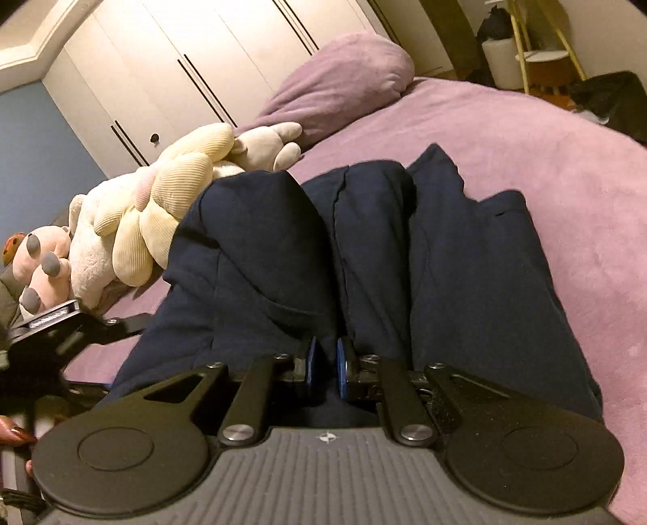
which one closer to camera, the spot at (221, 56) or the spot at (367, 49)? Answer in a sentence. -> The spot at (367, 49) is the nearer one.
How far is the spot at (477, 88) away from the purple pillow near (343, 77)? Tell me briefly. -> 34.9 cm
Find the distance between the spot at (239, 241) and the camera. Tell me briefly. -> Roughly 16.2 cm.
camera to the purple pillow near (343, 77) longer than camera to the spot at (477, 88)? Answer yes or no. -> Yes.
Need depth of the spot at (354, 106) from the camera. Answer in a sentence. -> I'd say 68.3 cm.
